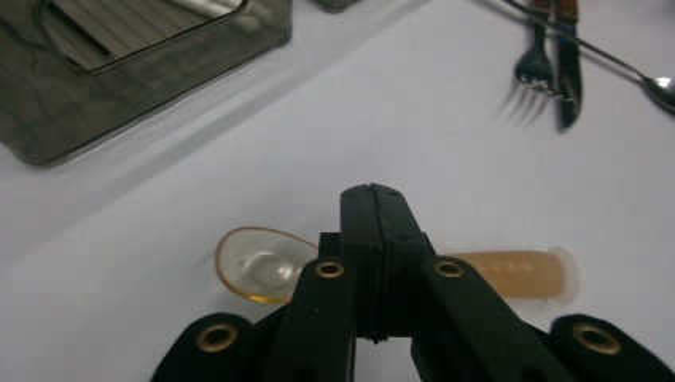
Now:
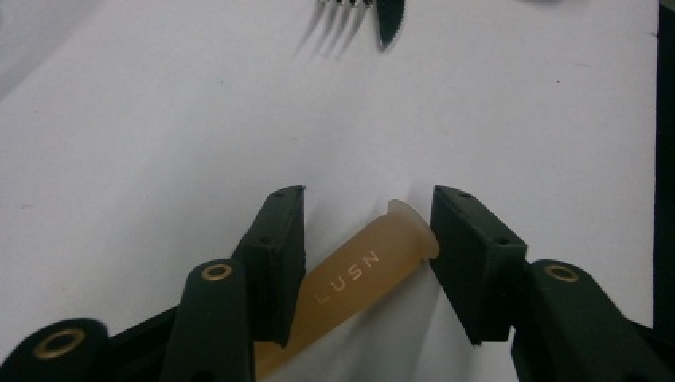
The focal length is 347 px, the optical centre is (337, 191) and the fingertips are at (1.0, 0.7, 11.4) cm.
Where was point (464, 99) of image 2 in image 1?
[624, 186]
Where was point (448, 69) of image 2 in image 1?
[612, 160]
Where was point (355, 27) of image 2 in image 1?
[540, 109]
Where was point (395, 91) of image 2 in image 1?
[568, 164]
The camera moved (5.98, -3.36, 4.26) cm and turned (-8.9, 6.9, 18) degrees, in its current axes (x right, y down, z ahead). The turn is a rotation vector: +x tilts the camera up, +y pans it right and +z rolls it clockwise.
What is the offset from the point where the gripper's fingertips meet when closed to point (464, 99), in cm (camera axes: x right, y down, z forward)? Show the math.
In image 1: (624, 186)
Lens distortion: small
Corrected for the turn = (624, 186) rotated by (8.9, -6.9, -18) degrees = (546, 57)
Disparity in x = 546 - 464 = 82 px
Pixels from centre = 546 - 337 = 209 px
Depth = (focal length * move right - pixels from centre * move ahead) / disparity = (347 * 5.98 - 209 * 4.26) / 82 = (2075.06 - 890.34) / 82 = 1184.72 / 82 = 14.4 cm
Right of the camera = (x - centre x) * depth / focal length = (464 - 337) * 14.4 / 347 = 5.3 cm
Down from the camera = (y - centre y) * depth / focal length = (99 - 191) * 14.4 / 347 = -3.8 cm
Offset = (right, down, depth) - fingertips = (5.3, -3.8, 14.4) - (1.0, 0.7, 11.4) = (4.3, -4.5, 3.0) cm
Between the fingers? no
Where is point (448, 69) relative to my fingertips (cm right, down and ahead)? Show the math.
In image 1: (612, 160)
Lens distortion: small
Corrected for the turn = (612, 160) rotated by (8.9, -6.9, -18) degrees = (530, 35)
Disparity in x = 530 - 448 = 82 px
Pixels from centre = 530 - 337 = 193 px
Depth = (focal length * move right - pixels from centre * move ahead) / disparity = (347 * 5.98 - 193 * 4.26) / 82 = (2075.06 - 822.18) / 82 = 1252.88 / 82 = 15.3 cm
Right of the camera = (x - centre x) * depth / focal length = (448 - 337) * 15.3 / 347 = 4.9 cm
Down from the camera = (y - centre y) * depth / focal length = (69 - 191) * 15.3 / 347 = -5.4 cm
Offset = (right, down, depth) - fingertips = (4.9, -5.4, 15.3) - (1.0, 0.7, 11.4) = (3.9, -6.1, 3.9) cm
Between the fingers? no
